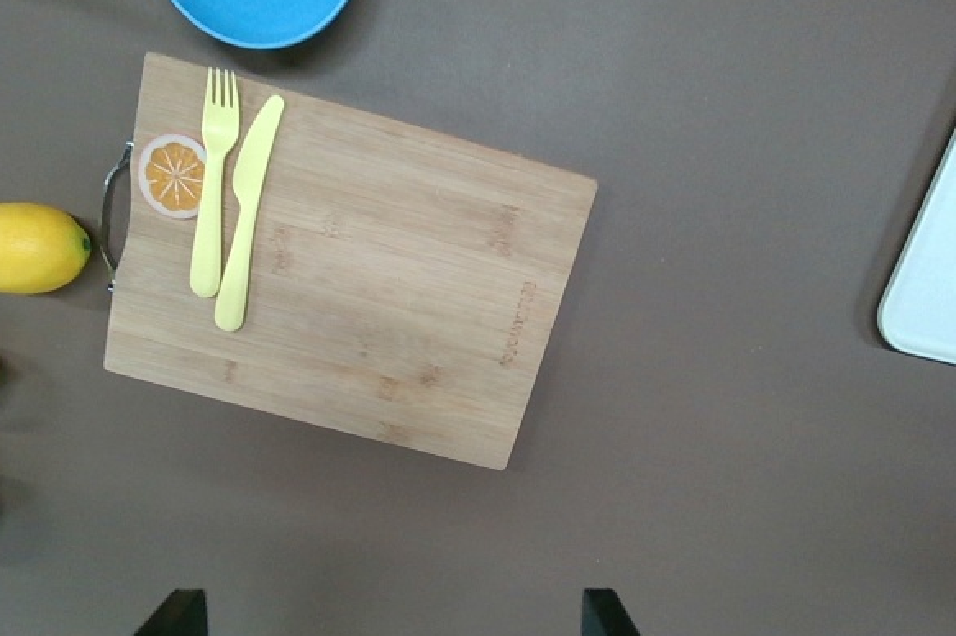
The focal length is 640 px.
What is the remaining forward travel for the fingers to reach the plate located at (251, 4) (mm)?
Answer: 280 millimetres
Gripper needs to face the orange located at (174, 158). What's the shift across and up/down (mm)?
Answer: left by 175 millimetres, then up by 181 millimetres
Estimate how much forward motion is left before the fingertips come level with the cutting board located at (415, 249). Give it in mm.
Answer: 316 millimetres
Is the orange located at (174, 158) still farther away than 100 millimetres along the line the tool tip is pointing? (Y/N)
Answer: Y
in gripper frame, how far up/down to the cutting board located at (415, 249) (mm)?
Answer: up by 118 millimetres
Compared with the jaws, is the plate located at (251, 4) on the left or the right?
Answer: left
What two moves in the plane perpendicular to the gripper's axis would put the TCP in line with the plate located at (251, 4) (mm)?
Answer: left by 113 millimetres, then up by 277 millimetres
